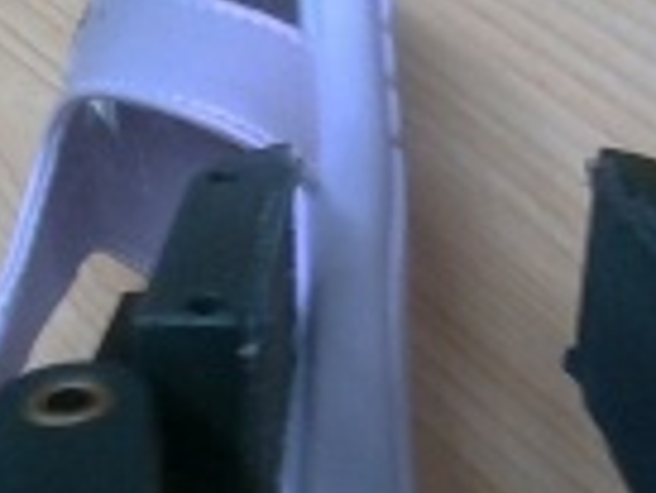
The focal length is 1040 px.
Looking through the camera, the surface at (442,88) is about 20.3 cm away.
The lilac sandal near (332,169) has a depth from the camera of 10.5 cm.
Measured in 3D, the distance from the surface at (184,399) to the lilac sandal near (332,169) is 3.7 cm.
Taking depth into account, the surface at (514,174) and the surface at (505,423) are 4.8 cm apart.
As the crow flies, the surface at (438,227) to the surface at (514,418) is 3.8 cm.
